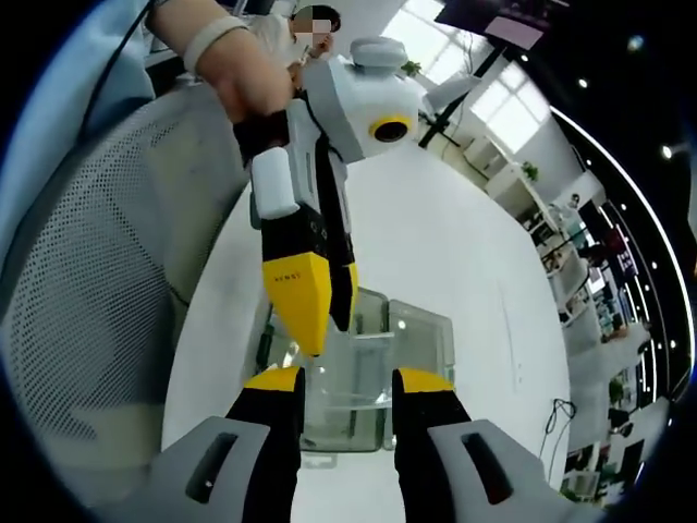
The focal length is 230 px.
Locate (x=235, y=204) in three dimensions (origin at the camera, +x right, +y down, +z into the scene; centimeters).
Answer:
(-15.3, -8.4, 27.6)

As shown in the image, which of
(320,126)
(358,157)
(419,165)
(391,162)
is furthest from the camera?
(419,165)

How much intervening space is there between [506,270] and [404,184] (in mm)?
381

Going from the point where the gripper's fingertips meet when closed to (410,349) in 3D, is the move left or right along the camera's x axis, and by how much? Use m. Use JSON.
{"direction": "right", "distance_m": 0.065}

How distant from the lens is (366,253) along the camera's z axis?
1.064 feet

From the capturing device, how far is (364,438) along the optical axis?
171mm

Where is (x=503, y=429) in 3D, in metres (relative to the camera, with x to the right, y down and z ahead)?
(0.287, 0.304, 0.273)

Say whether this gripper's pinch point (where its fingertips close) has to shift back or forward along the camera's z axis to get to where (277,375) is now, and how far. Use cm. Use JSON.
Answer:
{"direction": "back", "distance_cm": 3.6}

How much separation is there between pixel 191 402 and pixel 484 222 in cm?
77.5

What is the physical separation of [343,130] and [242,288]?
18.1 cm

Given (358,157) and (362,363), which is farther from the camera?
(362,363)

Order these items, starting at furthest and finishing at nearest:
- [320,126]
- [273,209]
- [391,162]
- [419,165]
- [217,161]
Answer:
[419,165] → [391,162] → [217,161] → [320,126] → [273,209]

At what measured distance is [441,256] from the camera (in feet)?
1.336

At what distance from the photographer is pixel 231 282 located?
0.219 m

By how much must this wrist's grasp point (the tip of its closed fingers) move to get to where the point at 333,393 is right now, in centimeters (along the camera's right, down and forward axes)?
(-2.0, 6.8, 8.3)

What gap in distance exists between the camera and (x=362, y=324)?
257 millimetres

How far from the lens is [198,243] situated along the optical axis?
228mm

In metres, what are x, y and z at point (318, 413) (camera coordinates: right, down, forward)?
(-0.030, 0.144, 0.191)

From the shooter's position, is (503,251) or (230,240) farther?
(503,251)

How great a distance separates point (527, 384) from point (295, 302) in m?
0.575

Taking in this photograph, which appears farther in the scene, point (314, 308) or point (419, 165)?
point (419, 165)

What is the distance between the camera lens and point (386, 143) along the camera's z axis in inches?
5.39

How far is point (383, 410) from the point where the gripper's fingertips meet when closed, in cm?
9.3

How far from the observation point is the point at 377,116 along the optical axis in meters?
0.112

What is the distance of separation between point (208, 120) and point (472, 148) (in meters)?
4.815

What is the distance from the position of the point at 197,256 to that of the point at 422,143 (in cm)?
93.8

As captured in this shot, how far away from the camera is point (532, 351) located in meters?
0.429
